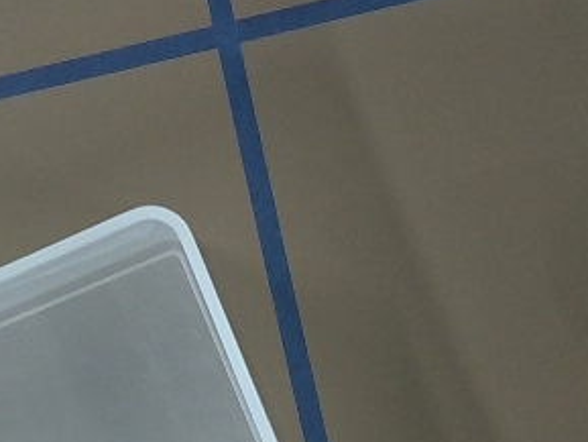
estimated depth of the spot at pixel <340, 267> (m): 0.418
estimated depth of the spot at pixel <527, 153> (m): 0.421
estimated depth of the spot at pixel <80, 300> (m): 0.412
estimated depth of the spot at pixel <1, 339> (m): 0.411
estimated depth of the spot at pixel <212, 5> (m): 0.416
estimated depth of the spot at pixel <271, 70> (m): 0.419
